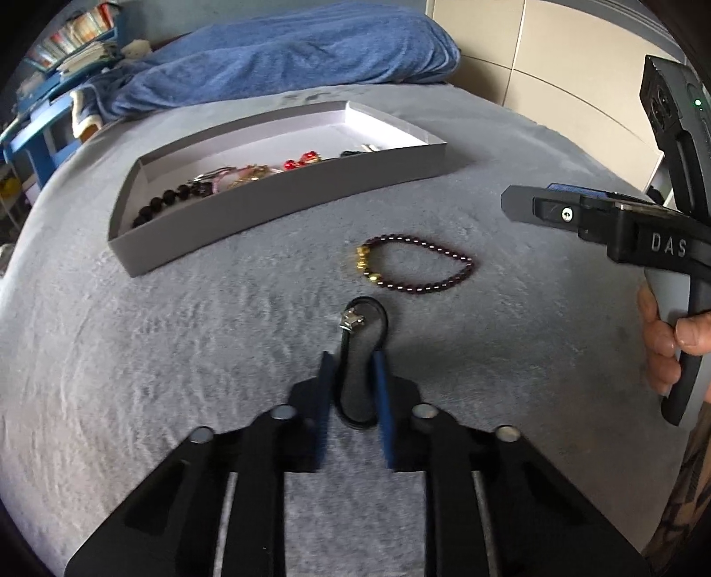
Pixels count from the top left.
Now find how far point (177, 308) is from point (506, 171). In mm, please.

364

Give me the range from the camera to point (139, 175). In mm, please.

212

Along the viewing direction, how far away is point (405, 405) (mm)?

81

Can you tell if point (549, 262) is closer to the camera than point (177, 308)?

no

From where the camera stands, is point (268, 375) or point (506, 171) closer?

point (268, 375)

